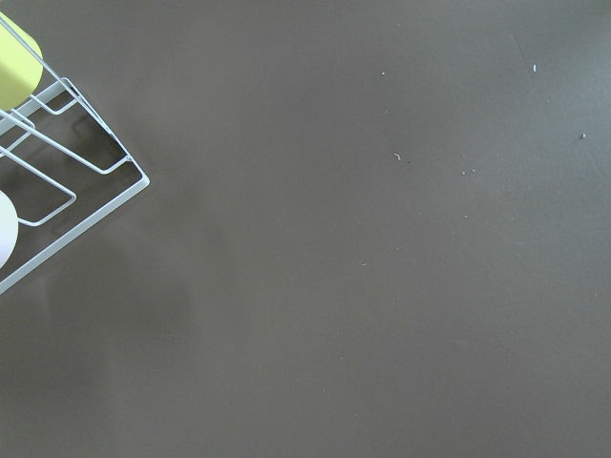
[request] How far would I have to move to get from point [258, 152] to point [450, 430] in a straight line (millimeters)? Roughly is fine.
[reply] 286 mm
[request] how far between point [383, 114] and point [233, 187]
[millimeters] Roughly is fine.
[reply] 156 mm
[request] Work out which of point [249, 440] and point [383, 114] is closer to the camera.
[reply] point [249, 440]
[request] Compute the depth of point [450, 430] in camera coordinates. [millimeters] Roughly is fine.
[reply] 352 mm
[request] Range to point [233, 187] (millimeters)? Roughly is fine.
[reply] 400 mm
